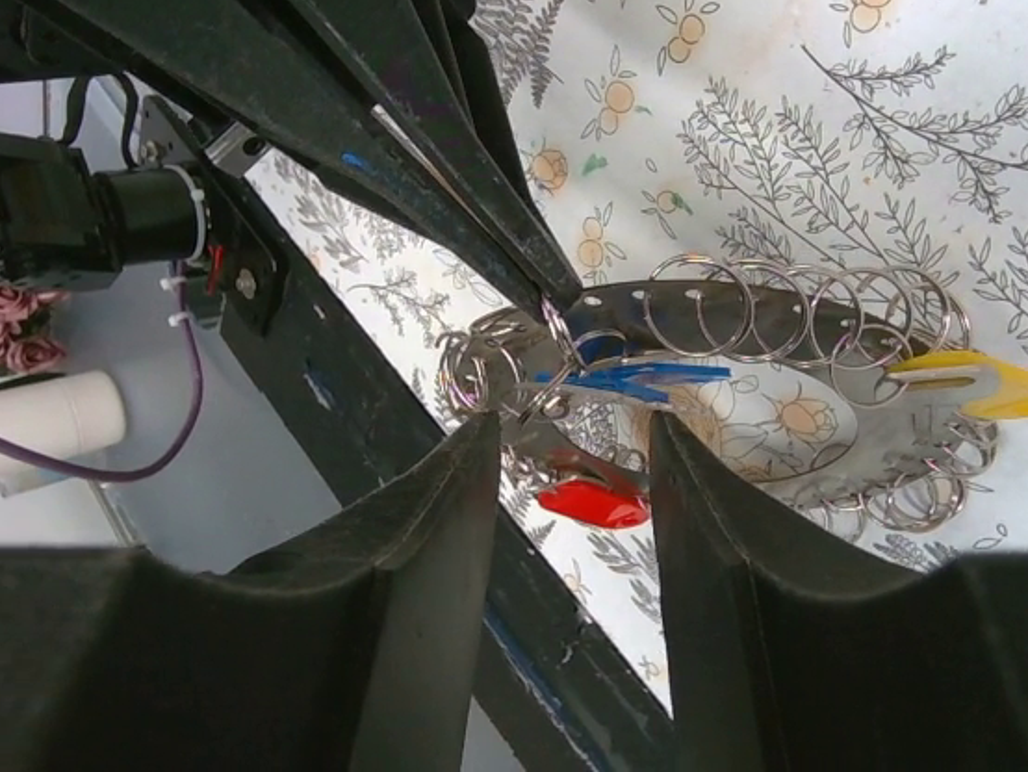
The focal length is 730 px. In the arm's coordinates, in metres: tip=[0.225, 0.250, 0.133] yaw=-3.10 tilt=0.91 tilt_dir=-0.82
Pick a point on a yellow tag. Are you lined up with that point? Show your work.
Yellow tag: at (1027, 392)
Going straight down, the gripper lands at: (659, 392)
Gap right in the picture ≈ 0.069 m
Gap up in the picture ≈ 0.004 m
Picture right, in the arm's axes = (cos(yaw), sin(yaw)) = (cos(-3.10), sin(-3.10)) = (-0.999, -0.042)
Picture up, in the arm's axes = (-sin(yaw), cos(yaw)) = (0.042, -0.999)
Move = gap right × picture right + gap up × picture up = 0.069 × (-0.999, -0.042) + 0.004 × (0.042, -0.999) = (-0.069, -0.007) m
Target = tip + move = (0.225, 0.250) + (-0.069, -0.007) = (0.156, 0.243) m
Length of the move = √((-0.069)² + (-0.007)²) = 0.069 m
Lined up (within 0.02 m)? 0.069 ≥ 0.02, so no
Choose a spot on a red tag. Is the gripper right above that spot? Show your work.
Red tag: at (581, 501)
Going straight down, the gripper lands at: (659, 392)
Gap right in the picture ≈ -0.057 m
Gap up in the picture ≈ -0.061 m
Picture right, in the arm's axes = (cos(yaw), sin(yaw)) = (cos(-3.10), sin(-3.10)) = (-0.999, -0.042)
Picture up, in the arm's axes = (-sin(yaw), cos(yaw)) = (0.042, -0.999)
Move = gap right × picture right + gap up × picture up = -0.057 × (-0.999, -0.042) + (-0.061) × (0.042, -0.999) = (0.054, 0.063) m
Target = tip + move = (0.225, 0.250) + (0.054, 0.063) = (0.279, 0.313) m
Length of the move = √(0.054² + 0.063²) = 0.083 m
Lined up (within 0.02 m)? 0.083 ≥ 0.02, so no
